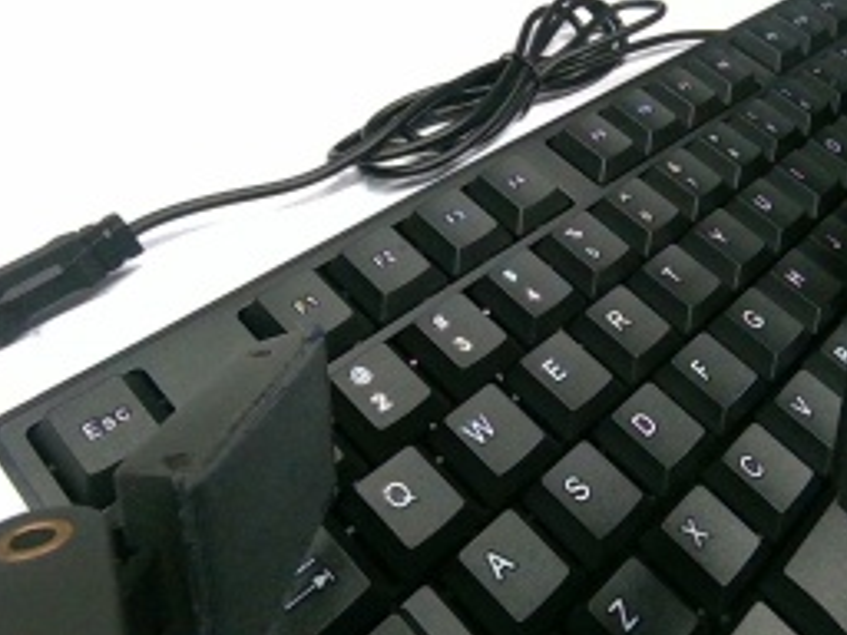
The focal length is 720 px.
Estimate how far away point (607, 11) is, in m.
0.243
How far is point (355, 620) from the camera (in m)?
0.106
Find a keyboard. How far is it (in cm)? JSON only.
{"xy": [650, 312], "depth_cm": 14.8}
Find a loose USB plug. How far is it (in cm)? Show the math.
Location: (4, 292)
Edge pixels: (1, 268), (31, 327)
Span in pixels = √((31 − 1)² + (327 − 268)²) = 66 px
Physical span ≈ 1.3 cm
Depth = focal length × physical span / span in pixels = 720 × 1.3 / 66 = 14.2 cm
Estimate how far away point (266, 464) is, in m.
0.076
